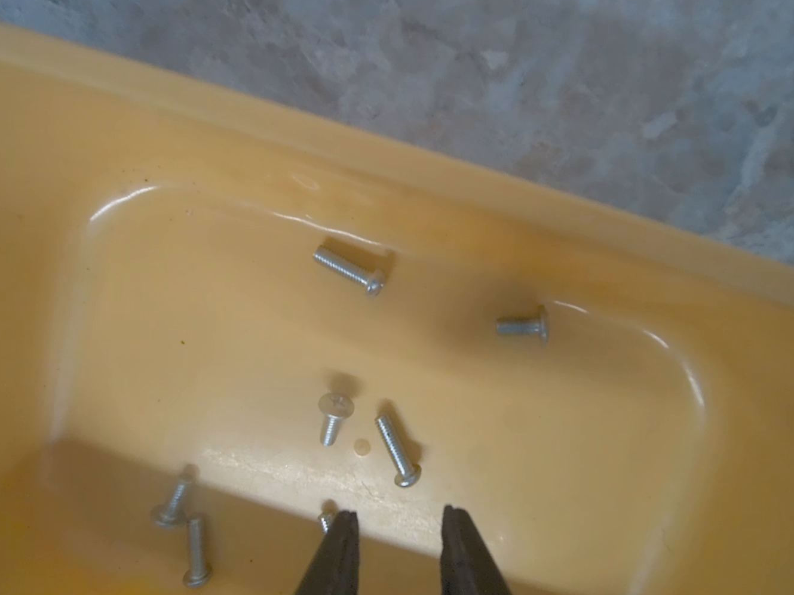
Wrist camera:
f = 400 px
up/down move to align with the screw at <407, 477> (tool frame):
26 millimetres down.
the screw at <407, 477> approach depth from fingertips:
36 millimetres.
